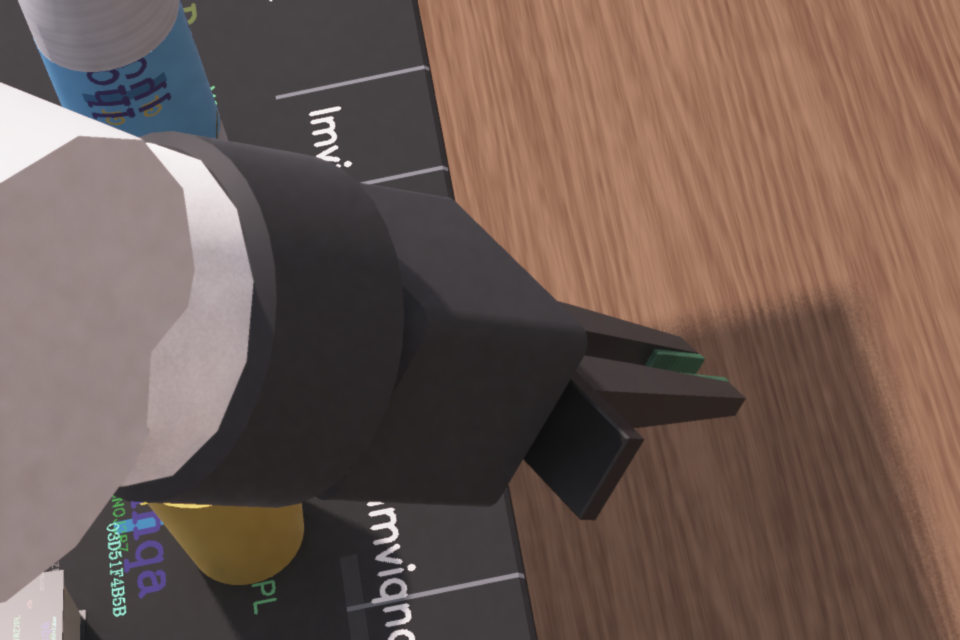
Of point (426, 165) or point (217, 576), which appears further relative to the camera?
point (426, 165)

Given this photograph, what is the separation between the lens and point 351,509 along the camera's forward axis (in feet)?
3.308

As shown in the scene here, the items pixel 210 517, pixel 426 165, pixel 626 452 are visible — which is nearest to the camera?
pixel 626 452

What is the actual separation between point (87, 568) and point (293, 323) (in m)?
0.549

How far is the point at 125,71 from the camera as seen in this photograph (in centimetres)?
100.6

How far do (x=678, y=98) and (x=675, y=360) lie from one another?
1.325 m

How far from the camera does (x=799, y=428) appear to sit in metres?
1.756

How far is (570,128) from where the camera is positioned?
1935 millimetres

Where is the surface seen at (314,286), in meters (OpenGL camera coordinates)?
(-0.032, 0.006, -0.488)

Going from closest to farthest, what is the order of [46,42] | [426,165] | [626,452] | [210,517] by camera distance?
[626,452] < [210,517] < [46,42] < [426,165]

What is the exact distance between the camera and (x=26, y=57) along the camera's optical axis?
1.171m

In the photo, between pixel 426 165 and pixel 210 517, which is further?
pixel 426 165

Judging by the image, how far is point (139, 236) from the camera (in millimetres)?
445

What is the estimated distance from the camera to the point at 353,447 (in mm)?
506

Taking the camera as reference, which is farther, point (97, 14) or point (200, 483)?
point (97, 14)

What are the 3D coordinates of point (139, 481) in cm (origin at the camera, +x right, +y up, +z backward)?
(-6.6, -3.1, -49.6)

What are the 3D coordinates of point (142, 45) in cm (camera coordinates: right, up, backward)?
(-13.2, 10.7, -100.1)

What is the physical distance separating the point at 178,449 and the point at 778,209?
1413 mm

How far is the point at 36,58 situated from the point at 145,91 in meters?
0.169

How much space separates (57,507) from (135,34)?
563 mm

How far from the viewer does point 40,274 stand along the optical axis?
1.384 feet

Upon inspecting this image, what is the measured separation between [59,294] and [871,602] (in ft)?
4.263

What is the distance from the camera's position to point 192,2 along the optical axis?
1177 millimetres
